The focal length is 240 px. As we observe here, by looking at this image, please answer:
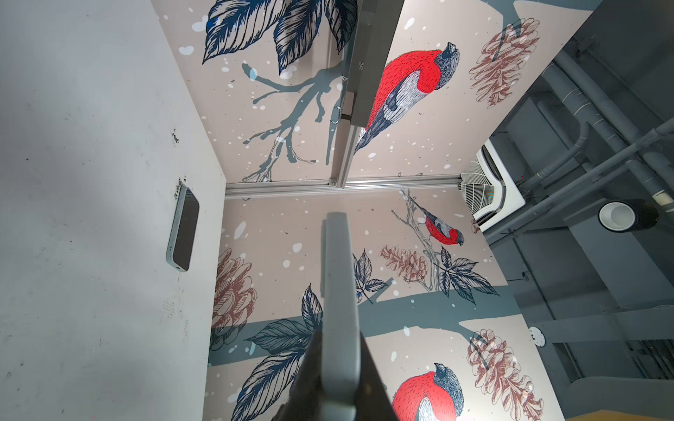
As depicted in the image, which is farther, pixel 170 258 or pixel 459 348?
pixel 459 348

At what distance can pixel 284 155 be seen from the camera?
786mm

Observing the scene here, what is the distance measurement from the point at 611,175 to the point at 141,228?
2416mm

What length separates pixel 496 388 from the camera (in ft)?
2.23

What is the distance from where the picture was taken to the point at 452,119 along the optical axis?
0.77 metres

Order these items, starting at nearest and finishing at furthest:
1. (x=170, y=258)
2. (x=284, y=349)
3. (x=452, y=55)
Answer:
(x=170, y=258) < (x=452, y=55) < (x=284, y=349)

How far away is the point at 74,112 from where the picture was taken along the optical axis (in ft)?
0.80

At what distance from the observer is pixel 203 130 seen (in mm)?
615

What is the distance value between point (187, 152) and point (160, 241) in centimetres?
20.6

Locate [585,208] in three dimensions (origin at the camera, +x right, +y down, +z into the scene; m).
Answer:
(1.877, -0.016, 1.802)

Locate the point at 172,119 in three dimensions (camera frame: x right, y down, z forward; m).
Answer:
(-0.317, -0.165, 0.452)

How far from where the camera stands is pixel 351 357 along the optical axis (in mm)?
66

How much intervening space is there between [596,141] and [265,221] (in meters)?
2.25

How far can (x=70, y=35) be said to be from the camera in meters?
0.24

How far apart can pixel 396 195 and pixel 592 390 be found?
1.87m

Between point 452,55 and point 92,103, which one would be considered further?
point 452,55

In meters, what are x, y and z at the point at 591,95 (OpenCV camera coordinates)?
(1.695, -0.720, 1.573)

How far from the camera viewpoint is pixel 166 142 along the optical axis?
1.411 feet

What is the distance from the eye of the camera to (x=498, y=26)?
0.55 metres

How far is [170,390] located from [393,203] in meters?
0.80

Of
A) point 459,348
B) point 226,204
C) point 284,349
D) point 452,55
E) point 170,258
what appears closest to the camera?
point 170,258

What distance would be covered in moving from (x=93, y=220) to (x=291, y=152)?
1.858ft

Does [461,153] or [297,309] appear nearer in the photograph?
[297,309]
